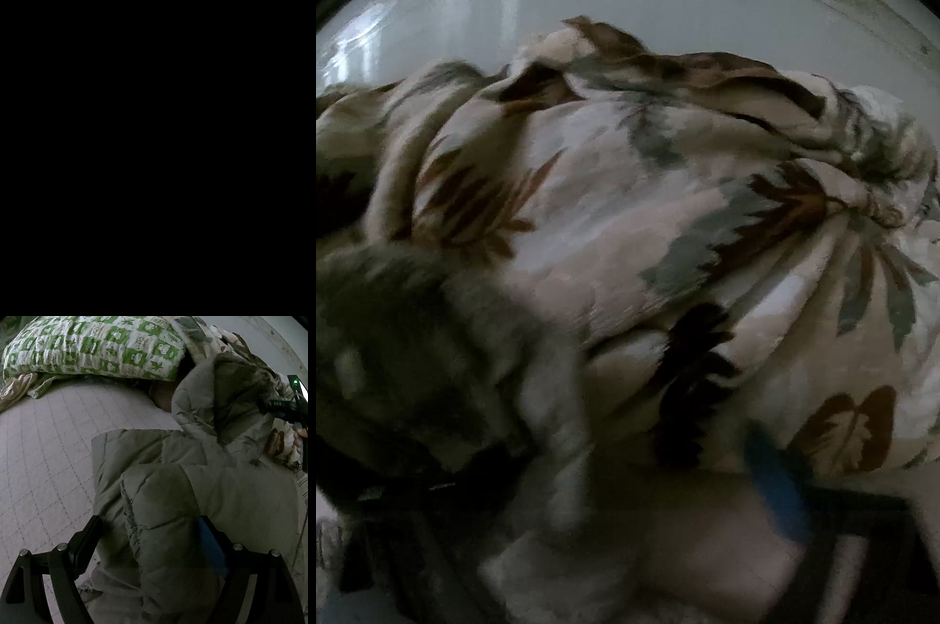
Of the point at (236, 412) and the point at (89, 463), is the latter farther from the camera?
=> No.
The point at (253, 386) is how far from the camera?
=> 0.23 m.
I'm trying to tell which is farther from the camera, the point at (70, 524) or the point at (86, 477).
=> The point at (86, 477).
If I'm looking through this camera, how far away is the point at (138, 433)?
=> 0.17 m.
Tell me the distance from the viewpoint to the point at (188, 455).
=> 0.18 m.
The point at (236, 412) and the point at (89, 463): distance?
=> 0.33 m.
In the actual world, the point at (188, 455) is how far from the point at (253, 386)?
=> 0.25 m.
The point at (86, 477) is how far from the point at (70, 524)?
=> 0.07 m.
